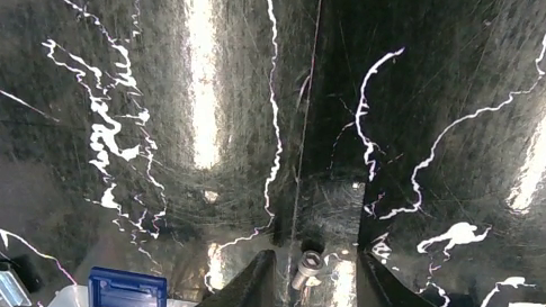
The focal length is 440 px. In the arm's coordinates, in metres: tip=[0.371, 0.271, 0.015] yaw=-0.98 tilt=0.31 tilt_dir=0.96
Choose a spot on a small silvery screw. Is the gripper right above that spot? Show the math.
Small silvery screw: pixel (311, 262)
Spot straight below the gripper: (316, 249)
Gap right in the image ≈ -0.002 m
Gap up in the image ≈ -0.006 m
Image right, in the arm's axes = (cos(yaw), sin(yaw)) = (cos(-0.98), sin(-0.98)) = (0.557, -0.830)
Image up, in the arm's axes = (-sin(yaw), cos(yaw)) = (0.830, 0.557)
Move = gap right × image right + gap up × image up = -0.002 × (0.557, -0.830) + (-0.006) × (0.830, 0.557) = (-0.006, -0.002) m
Target = tip + move = (0.371, 0.271) + (-0.006, -0.002) = (0.365, 0.269) m
Length of the move = √((-0.006)² + (-0.002)²) = 0.006 m
Lined up (within 0.02 m)? 0.006 < 0.02, so yes
